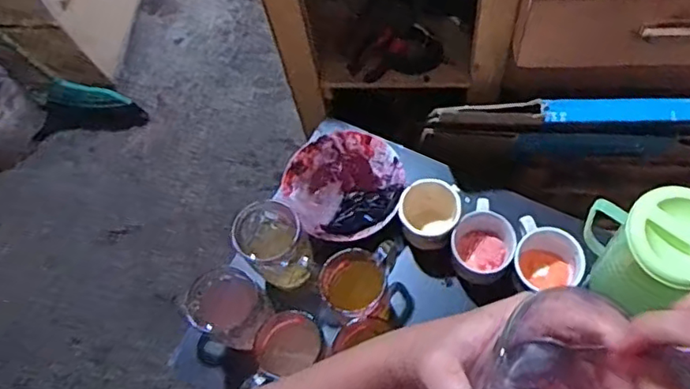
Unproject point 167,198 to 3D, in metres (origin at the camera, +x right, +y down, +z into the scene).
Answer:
(-0.476, 0.012, 1.783)

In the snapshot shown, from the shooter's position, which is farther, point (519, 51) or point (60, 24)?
point (60, 24)

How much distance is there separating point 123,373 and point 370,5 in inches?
47.07

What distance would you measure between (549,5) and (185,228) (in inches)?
50.40

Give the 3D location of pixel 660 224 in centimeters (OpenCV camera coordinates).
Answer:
(31.9, 3.1, 55.0)

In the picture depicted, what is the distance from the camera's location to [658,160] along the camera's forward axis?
0.888 m

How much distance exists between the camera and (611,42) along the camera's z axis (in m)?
0.766

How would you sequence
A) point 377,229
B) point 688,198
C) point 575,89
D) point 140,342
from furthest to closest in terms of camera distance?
1. point 140,342
2. point 575,89
3. point 377,229
4. point 688,198

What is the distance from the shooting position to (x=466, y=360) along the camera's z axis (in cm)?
30.6

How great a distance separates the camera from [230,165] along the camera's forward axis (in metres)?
1.803

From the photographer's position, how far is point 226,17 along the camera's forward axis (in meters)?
2.047

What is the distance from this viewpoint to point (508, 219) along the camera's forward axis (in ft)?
2.422

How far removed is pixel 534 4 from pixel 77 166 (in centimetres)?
157.0

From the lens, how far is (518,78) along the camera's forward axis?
0.957 metres

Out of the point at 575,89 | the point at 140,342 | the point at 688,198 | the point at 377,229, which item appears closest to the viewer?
the point at 688,198

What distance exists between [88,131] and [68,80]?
16.0cm

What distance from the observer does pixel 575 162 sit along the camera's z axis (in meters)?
0.953

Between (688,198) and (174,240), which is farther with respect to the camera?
(174,240)

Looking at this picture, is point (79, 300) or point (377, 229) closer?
point (377, 229)

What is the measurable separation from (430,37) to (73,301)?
126.0 centimetres

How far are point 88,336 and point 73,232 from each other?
0.293m

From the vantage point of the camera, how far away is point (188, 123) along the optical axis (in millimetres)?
1860

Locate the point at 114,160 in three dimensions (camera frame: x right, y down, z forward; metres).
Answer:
(-0.645, -0.098, 1.881)
